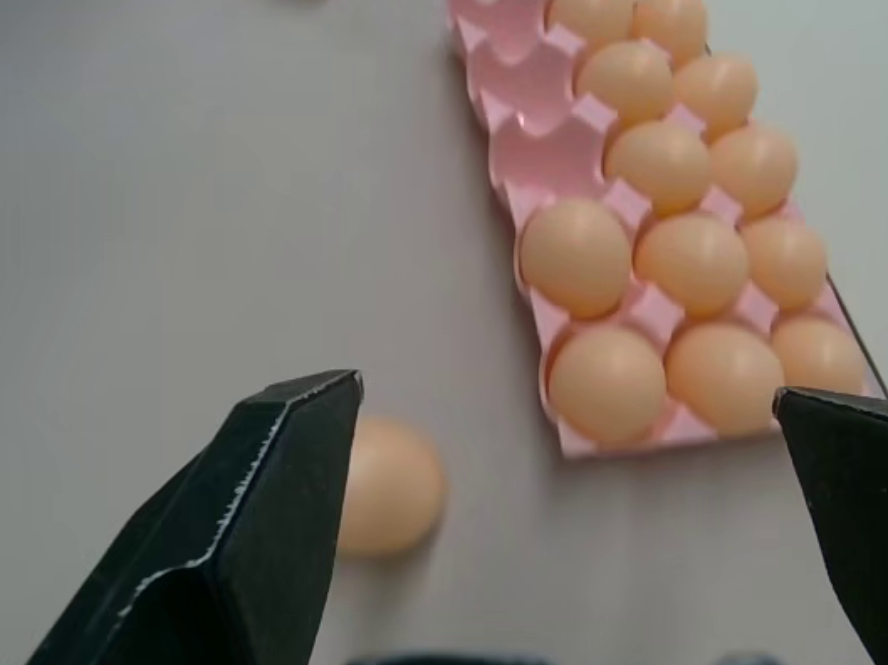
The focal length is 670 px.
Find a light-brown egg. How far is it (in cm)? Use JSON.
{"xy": [606, 377], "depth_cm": 20.6}
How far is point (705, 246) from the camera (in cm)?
23.9
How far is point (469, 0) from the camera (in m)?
0.297
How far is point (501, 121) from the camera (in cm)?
24.9
